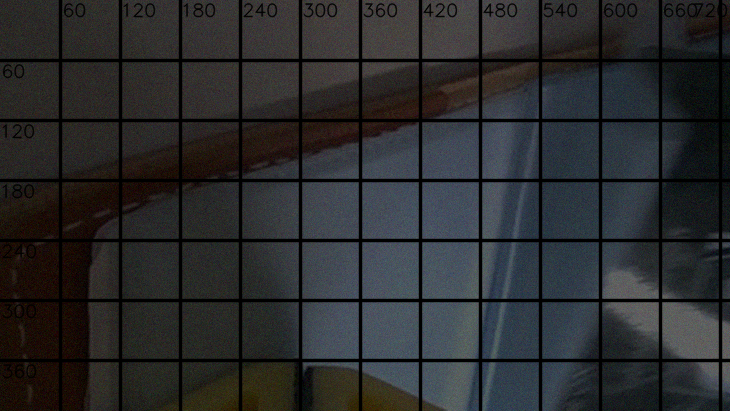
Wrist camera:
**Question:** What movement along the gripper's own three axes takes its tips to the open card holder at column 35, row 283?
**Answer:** Approximately 2.3cm to the left, 2.9cm up and 1.4cm back.

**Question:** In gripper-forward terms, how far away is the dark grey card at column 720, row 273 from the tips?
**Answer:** 3.2cm.

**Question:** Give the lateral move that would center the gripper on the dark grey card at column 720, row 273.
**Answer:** Roughly 6.5cm to the right.

